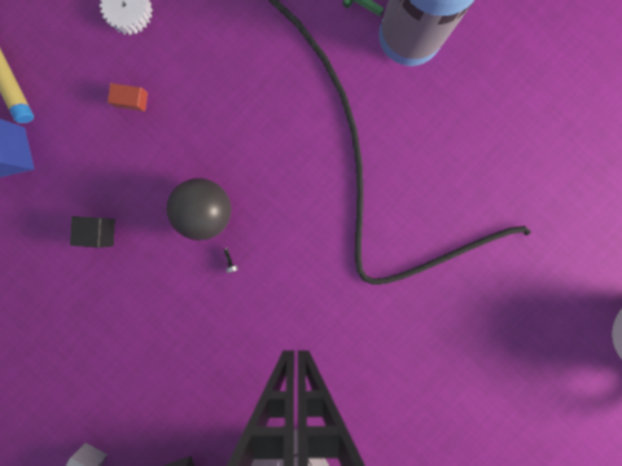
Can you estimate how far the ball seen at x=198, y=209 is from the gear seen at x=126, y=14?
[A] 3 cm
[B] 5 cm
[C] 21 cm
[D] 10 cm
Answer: C
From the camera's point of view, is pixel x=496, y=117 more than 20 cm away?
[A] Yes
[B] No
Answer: A
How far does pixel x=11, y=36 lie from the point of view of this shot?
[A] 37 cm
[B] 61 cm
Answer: A
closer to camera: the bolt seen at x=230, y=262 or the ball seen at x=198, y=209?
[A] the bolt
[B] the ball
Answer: B
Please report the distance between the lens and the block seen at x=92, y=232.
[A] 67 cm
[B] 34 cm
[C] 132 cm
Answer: B
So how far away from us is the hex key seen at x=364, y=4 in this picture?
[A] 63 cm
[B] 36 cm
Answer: B
